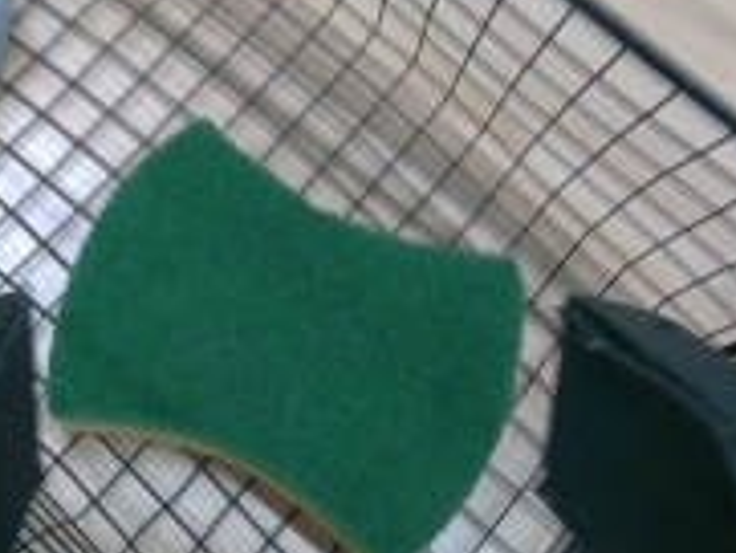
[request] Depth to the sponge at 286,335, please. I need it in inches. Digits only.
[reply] 7.7
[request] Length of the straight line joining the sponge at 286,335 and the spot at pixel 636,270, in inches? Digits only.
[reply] 4.0
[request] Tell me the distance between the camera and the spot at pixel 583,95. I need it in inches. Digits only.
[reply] 10.1
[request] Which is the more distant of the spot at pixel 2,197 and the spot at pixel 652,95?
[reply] spot at pixel 652,95
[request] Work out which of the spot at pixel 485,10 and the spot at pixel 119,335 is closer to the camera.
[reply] spot at pixel 119,335
